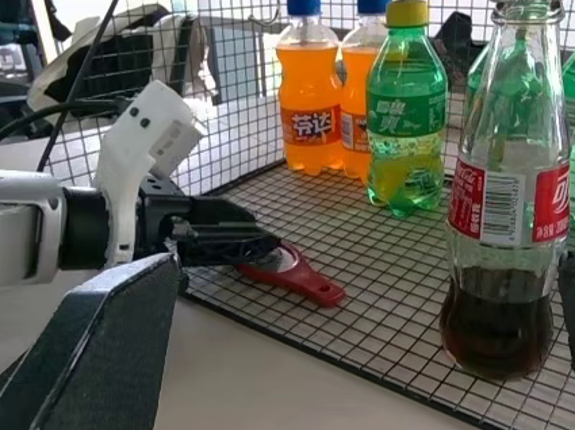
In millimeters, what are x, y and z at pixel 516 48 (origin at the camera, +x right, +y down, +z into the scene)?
(95, -70, 217)

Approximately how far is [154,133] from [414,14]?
0.208m

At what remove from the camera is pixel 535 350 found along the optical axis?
9.67 inches

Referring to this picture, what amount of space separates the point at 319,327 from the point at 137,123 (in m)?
0.153

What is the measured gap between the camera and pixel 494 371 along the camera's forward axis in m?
0.253

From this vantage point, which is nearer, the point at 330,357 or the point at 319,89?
the point at 330,357

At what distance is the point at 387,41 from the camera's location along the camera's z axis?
394mm

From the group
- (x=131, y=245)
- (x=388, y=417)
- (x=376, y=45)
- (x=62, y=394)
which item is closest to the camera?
(x=62, y=394)

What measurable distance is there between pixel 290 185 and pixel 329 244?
0.385ft

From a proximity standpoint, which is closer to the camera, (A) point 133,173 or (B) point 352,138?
(A) point 133,173

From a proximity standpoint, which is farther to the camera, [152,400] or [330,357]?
[330,357]

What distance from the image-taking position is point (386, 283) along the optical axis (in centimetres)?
34.1

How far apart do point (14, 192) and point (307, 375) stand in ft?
0.575

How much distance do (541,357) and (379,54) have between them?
0.248 meters

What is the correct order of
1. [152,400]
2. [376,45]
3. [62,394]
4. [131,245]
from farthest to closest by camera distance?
[376,45], [131,245], [152,400], [62,394]

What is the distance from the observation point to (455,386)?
0.259m

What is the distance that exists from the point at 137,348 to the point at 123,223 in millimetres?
220

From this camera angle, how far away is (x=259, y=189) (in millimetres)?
487

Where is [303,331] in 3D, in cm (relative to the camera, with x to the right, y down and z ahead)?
(0.9, 6.6, 30.3)

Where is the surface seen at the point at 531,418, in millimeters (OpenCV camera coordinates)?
(111, 93, 237)

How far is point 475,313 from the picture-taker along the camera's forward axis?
0.823ft

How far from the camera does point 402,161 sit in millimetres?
402

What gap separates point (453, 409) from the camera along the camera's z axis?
9.63 inches
